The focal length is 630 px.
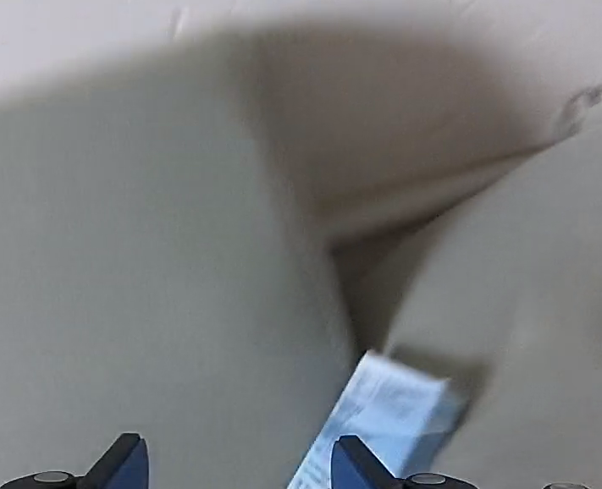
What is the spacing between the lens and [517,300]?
263 millimetres

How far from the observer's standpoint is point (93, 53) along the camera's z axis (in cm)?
30.3

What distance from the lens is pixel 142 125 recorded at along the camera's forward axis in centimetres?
26.1

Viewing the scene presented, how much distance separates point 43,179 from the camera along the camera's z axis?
0.256 m

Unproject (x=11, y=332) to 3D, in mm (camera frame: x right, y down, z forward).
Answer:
(-131, 38, 262)

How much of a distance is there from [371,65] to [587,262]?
15.8 centimetres

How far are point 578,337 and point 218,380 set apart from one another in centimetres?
15.9

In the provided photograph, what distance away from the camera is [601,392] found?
20.2 centimetres

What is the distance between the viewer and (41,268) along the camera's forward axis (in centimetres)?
26.1

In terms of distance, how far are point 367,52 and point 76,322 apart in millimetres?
206

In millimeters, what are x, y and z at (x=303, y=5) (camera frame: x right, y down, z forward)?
(3, -127, 318)

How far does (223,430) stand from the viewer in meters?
0.284

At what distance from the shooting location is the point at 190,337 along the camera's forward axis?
10.93 inches

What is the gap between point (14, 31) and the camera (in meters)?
0.293

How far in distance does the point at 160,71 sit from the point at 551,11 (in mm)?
238

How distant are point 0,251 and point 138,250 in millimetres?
63

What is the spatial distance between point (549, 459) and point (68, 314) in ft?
0.681

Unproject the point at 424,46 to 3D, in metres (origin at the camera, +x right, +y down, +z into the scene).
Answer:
(0.070, -0.111, 0.337)
